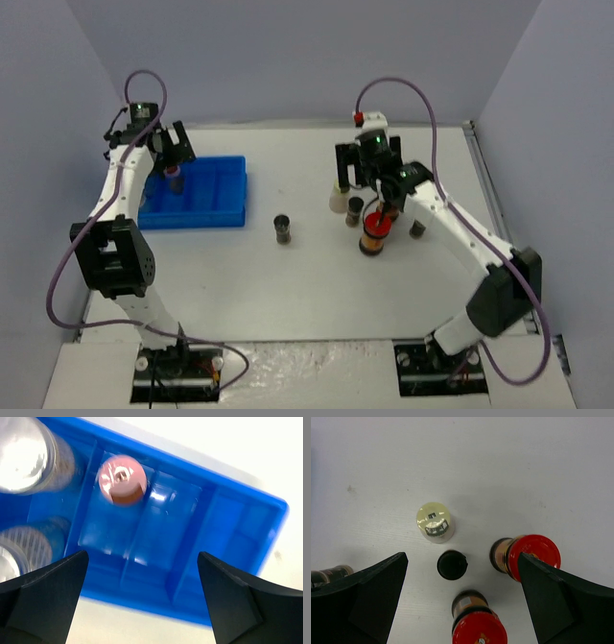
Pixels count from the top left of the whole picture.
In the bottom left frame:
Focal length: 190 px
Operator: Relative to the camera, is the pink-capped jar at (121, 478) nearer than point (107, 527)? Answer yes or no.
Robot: Yes
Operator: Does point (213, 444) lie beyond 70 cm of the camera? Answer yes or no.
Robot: No
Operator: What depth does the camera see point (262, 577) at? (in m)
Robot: Point (262, 577) sits about 0.357 m away.
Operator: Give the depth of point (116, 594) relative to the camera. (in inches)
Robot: About 9.5 in.
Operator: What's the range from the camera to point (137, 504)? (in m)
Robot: It's 0.299 m away.
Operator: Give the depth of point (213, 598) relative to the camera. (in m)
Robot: Close to 0.112 m.
